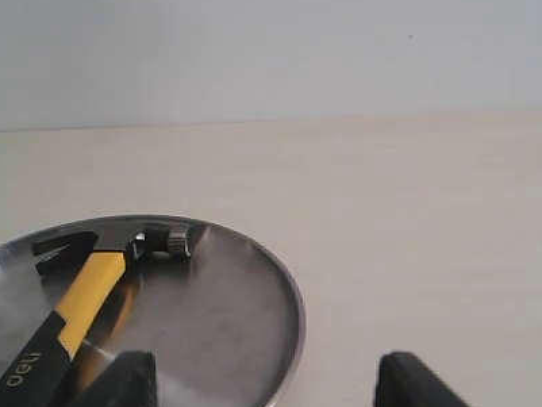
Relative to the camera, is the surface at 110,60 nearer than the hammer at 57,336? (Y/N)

N

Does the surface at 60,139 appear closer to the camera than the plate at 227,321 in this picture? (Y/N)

N

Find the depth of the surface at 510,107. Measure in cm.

Approx. 68.5 centimetres

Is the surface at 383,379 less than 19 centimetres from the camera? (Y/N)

Y

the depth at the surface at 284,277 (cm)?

Approx. 43.4 centimetres

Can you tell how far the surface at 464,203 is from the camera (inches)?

Approx. 20.8 inches

